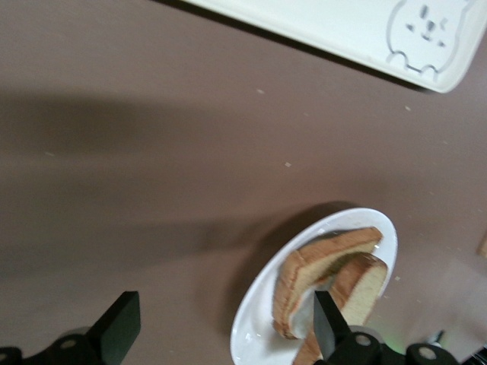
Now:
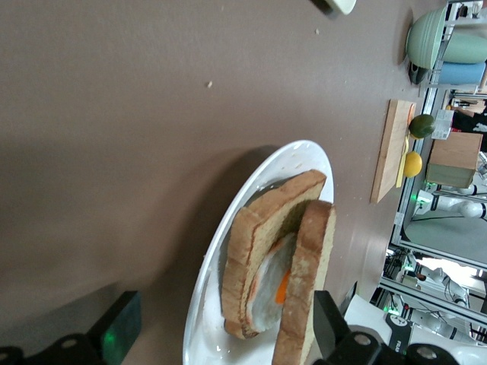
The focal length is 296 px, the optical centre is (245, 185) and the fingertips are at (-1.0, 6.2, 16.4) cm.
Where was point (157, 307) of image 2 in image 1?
[225, 296]
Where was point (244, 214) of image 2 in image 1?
[293, 255]
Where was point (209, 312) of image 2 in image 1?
[261, 310]
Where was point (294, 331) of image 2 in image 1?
[312, 347]
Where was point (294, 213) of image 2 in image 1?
[342, 260]
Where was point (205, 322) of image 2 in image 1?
[256, 316]
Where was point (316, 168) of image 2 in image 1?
[377, 226]
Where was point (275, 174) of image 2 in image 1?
[331, 228]
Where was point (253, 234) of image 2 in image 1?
[296, 271]
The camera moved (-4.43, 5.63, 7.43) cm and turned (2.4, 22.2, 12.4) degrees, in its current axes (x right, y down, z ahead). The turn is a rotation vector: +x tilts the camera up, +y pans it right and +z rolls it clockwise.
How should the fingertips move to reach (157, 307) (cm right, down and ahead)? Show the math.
In image 1: (225, 296)
Lens distortion: small
Without the rotation = (225, 296) rotated by (-2.4, -22.2, -12.4) degrees = (130, 337)
Disparity in y = 337 − 307 = 30 px
Pixels from centre = 337 − 185 = 152 px
Depth = (focal length × move down − pixels from centre × move ahead) / disparity = (296 × 5.63 − 152 × 7.43) / 30 = (1666.48 − 1129.36) / 30 = 537.12 / 30 = 17.9 cm
Right of the camera = (x − centre x) × depth / focal length = (157 − 245) × 17.9 / 296 = -5.3 cm
Down from the camera = (y − centre y) × depth / focal length = (307 − 185) × 17.9 / 296 = 7.4 cm
From the fingertips = (right, down, depth) − fingertips = (-5.3, 7.4, 17.9) − (-1.0, 6.2, 16.4) = (-4.3, 1.2, 1.5) cm
Between the fingers? maybe
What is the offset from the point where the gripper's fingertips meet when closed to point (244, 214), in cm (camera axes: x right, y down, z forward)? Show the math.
In image 1: (293, 255)
Lens distortion: small
Without the rotation = (293, 255) rotated by (-2.4, -22.2, -12.4) degrees = (193, 269)
Disparity in y = 269 − 214 = 55 px
Pixels from centre = 269 − 185 = 84 px
Depth = (focal length × move down − pixels from centre × move ahead) / disparity = (296 × 5.63 − 84 × 7.43) / 55 = (1666.48 − 624.12) / 55 = 1042.36 / 55 = 19.0 cm
Right of the camera = (x − centre x) × depth / focal length = (244 − 245) × 19.0 / 296 = -0.1 cm
Down from the camera = (y − centre y) × depth / focal length = (214 − 185) × 19.0 / 296 = 1.9 cm
From the fingertips = (right, down, depth) − fingertips = (-0.1, 1.9, 19.0) − (-1.0, 6.2, 16.4) = (0.9, -4.3, 2.6) cm
Between the fingers? no
